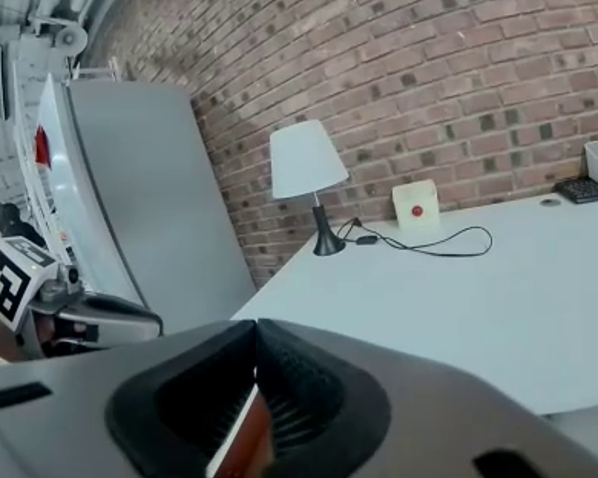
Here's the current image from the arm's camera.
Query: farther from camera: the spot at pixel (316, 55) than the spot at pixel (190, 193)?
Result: Nope.
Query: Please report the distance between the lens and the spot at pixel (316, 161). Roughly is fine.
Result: 54 centimeters.
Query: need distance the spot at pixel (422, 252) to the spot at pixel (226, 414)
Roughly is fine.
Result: 54 centimeters.
